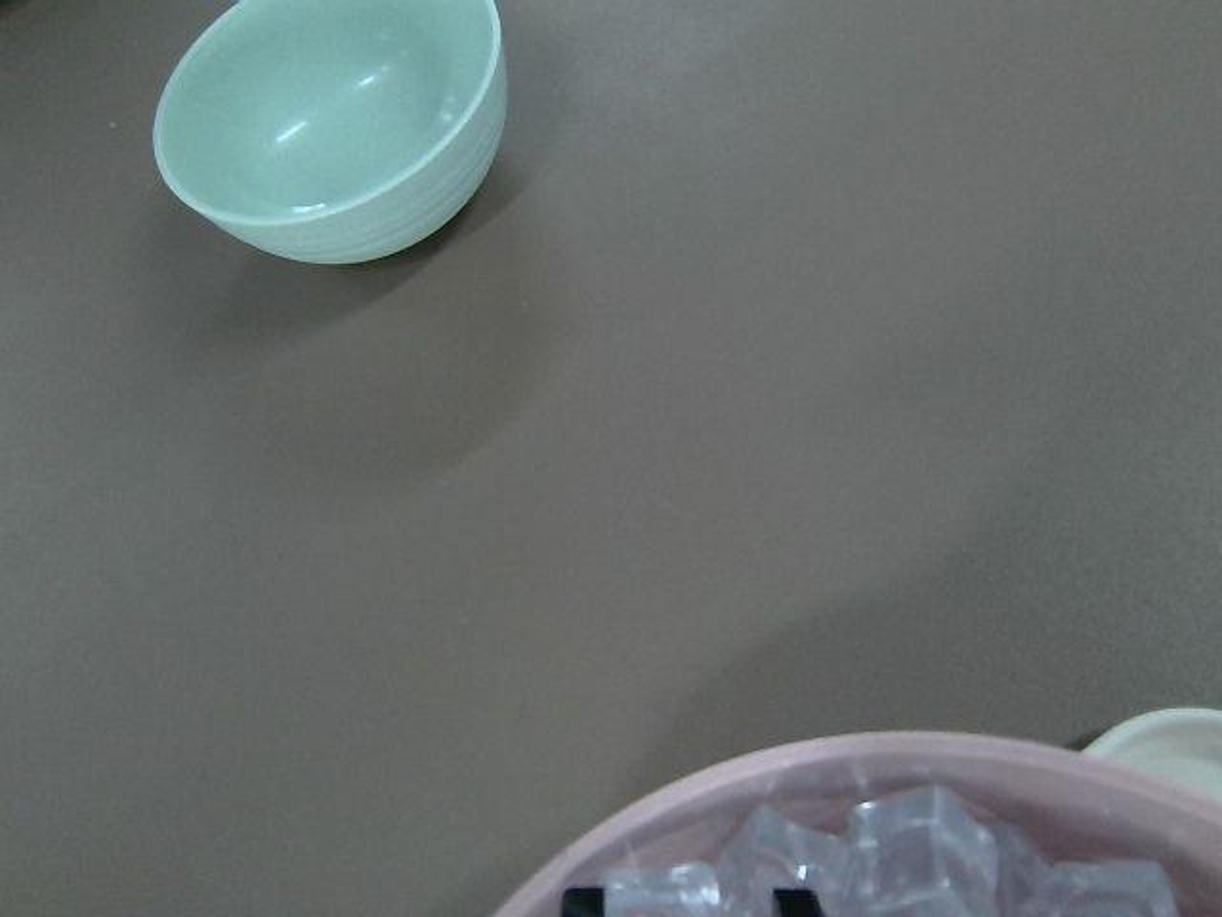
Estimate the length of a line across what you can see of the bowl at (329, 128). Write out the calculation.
Actual size ≈ 12.9 cm
Opposite edges: (153, 131), (501, 131)
Apparent size = 501 - 153 = 348 px
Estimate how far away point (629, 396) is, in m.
0.30
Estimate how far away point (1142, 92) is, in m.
0.31
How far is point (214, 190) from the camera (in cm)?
33.3
